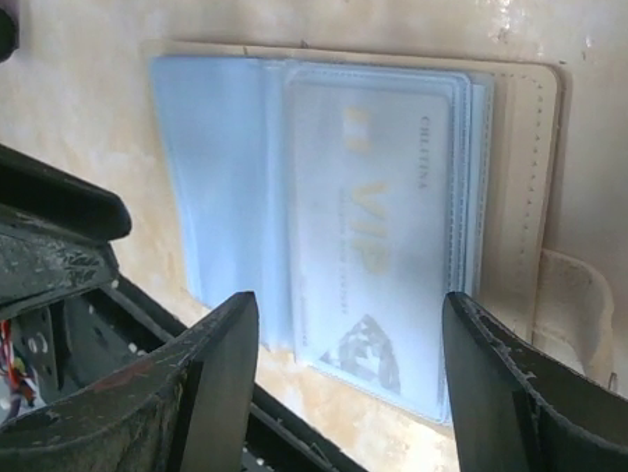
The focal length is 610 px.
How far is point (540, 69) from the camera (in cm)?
13.2
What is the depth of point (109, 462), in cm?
6.0
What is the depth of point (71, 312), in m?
0.356
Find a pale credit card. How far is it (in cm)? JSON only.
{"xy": [367, 136], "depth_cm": 16.3}
